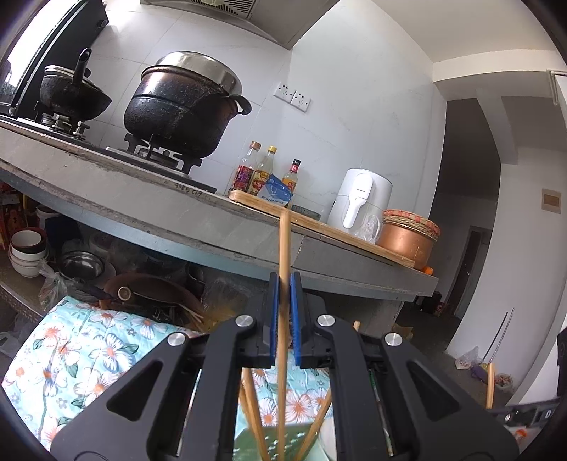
**Question:** which one closer to camera, the point at (264, 209) or the point at (273, 127)?
**Answer:** Between the point at (264, 209) and the point at (273, 127), the one closer to the camera is the point at (264, 209).

**Question:** What's the camera depth reading for the point at (185, 101) (cm)?
**Answer:** The distance between the lens and the point at (185, 101) is 35.5 centimeters.

**Question:** how far away is the point at (433, 352) from the camera in this shot
Measure in cm.
**Answer:** In this image, the depth of the point at (433, 352) is roughly 166.3 centimeters.

**Question:** closest to cam between the point at (194, 296) and the point at (455, 194)?
**Answer:** Looking at the point at (194, 296) and the point at (455, 194), the camera sits closer to the point at (194, 296).

**Question:** distance from camera to the point at (217, 139) (cm)?
**Answer:** Measured from the camera, the point at (217, 139) is 48.5 centimeters away.

**Question:** Measure the straight-line distance from the point at (264, 209) to the point at (455, 194). Measure in cm.
**Answer:** Going straight from the point at (264, 209) to the point at (455, 194) covers 527.8 centimeters.

**Question:** need distance the point at (273, 127) to the point at (185, 101)
Measure in cm.
**Answer:** Measured point to point, the point at (273, 127) and the point at (185, 101) are 55.8 centimeters apart.

